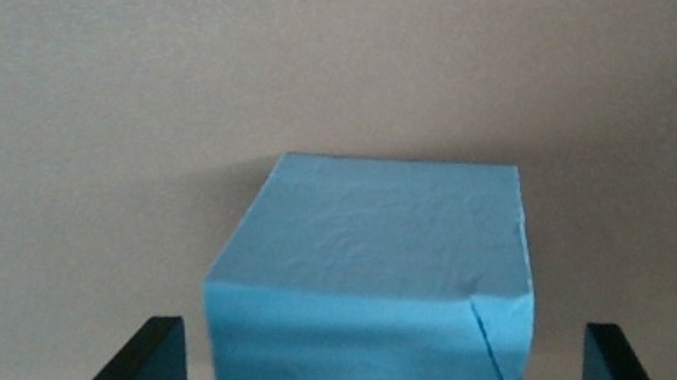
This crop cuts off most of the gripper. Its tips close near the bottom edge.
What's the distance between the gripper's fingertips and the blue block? 5.8 centimeters
